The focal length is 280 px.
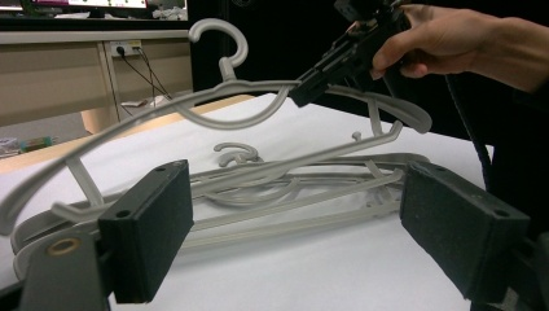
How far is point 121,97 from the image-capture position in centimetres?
169.2

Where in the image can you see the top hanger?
(194,103)

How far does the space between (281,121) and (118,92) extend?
1473 millimetres

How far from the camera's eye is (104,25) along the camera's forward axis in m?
1.43

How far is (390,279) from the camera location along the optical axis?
250 mm

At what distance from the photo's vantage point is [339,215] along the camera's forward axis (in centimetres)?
31.6

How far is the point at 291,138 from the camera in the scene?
0.51 metres

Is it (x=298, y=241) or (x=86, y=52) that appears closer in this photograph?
(x=298, y=241)

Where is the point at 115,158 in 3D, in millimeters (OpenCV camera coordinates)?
(-232, 4, 409)

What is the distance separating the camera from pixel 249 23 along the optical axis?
53.95 inches

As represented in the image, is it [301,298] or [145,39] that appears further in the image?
[145,39]

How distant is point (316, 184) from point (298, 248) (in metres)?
0.11

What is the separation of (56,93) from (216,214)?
63.71 inches

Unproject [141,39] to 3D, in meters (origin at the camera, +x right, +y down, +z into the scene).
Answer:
(-0.776, -0.680, 1.633)

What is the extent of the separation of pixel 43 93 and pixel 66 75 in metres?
0.14

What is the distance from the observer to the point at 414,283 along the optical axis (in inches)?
9.78

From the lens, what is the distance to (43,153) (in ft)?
1.50

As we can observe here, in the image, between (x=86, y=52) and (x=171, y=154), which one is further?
(x=86, y=52)
